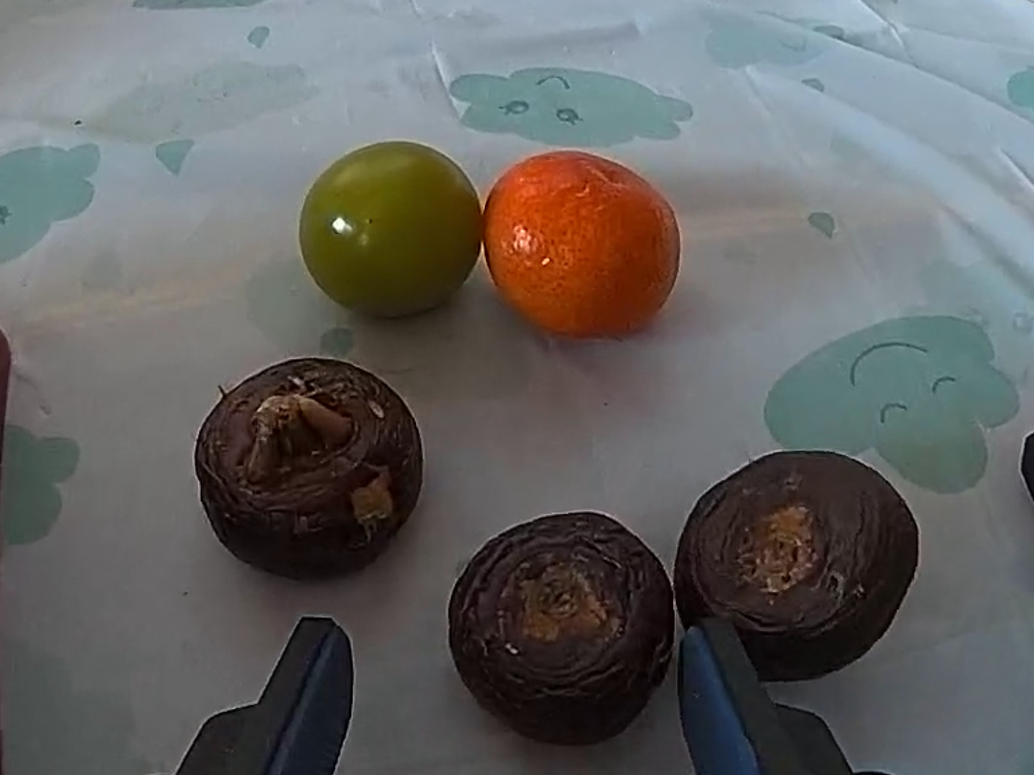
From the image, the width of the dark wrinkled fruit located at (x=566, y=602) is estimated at 1.3 inches.
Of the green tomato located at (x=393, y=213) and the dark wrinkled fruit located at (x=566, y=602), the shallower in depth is the dark wrinkled fruit.
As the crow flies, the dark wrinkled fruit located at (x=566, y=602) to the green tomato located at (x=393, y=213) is 3.1 inches.
